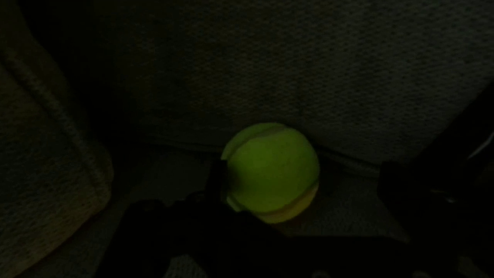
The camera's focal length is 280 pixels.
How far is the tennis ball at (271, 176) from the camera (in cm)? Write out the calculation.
Real size ≈ 5.9 cm
Edges: (265, 122), (277, 222)
Apparent size = √((277 − 265)² + (222 − 122)²) = 101 px
Depth = focal length × real size / apparent size = 280 × 5.9 / 101 = 16.4 cm
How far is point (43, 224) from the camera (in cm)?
14.9
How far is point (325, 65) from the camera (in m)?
0.152
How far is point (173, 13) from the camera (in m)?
0.157
